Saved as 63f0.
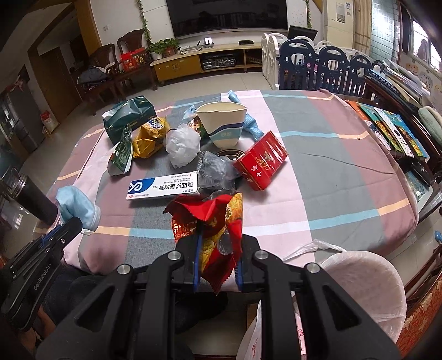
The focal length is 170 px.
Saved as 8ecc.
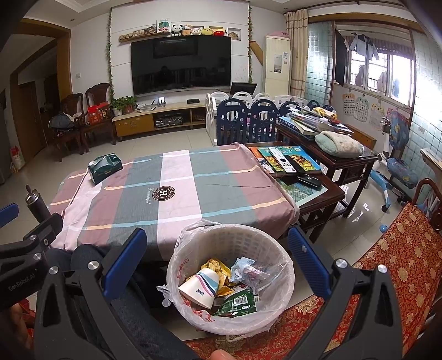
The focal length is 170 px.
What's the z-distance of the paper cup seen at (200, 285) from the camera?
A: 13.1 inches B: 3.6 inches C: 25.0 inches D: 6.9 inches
A
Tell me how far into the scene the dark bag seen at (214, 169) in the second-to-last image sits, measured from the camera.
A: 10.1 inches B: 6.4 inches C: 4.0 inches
A
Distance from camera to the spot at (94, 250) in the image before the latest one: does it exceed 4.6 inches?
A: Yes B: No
A
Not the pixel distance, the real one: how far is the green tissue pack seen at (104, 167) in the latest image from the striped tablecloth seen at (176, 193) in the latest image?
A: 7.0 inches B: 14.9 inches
B
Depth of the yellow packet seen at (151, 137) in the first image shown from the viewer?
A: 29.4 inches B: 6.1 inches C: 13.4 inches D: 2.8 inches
C
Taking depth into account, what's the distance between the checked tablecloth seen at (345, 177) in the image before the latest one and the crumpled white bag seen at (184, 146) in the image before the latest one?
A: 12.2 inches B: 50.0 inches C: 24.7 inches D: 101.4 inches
A
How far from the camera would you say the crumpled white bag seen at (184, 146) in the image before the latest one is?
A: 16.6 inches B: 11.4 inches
B
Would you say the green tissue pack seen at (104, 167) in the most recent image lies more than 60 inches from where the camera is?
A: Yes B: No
B
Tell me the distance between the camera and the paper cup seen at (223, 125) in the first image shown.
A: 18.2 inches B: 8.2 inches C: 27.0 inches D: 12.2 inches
D
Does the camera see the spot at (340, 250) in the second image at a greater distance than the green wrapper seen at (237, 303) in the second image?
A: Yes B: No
A
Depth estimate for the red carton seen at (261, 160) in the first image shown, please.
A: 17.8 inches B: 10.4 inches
B
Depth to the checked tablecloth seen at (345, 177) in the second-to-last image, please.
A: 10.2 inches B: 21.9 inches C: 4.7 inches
A
